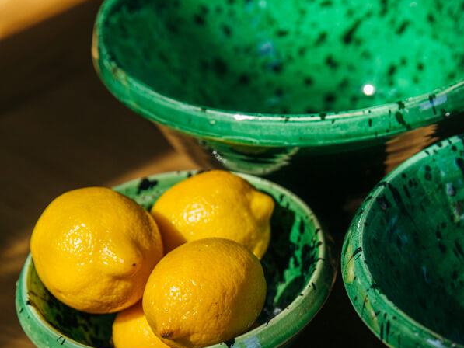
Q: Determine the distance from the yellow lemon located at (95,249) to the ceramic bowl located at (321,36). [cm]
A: 31 cm
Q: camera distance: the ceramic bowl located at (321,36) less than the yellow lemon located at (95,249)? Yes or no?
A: no
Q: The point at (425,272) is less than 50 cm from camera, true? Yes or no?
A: no
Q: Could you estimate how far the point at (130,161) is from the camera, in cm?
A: 87 cm
